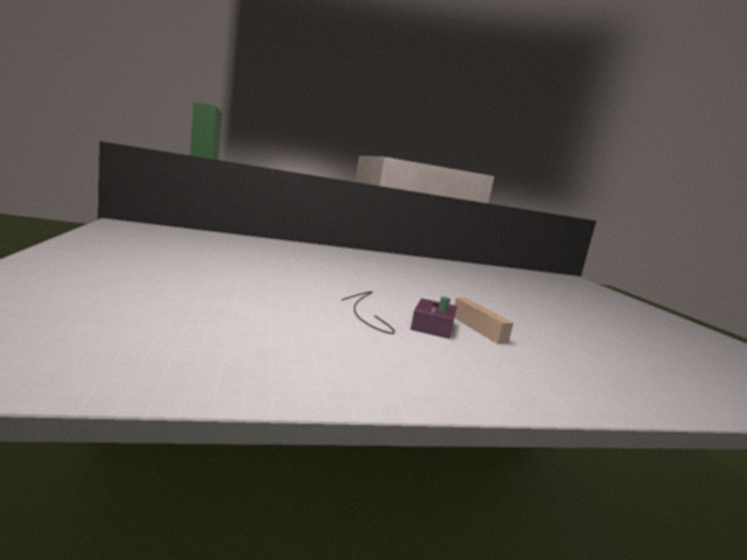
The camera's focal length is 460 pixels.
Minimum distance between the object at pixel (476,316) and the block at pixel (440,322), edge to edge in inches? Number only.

1.1

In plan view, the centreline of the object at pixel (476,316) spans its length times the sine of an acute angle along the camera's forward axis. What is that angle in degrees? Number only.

65

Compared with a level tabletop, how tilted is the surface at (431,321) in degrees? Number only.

89

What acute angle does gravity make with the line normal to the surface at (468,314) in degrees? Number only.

90

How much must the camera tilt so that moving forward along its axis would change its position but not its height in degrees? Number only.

13

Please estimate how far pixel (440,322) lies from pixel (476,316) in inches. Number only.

4.3

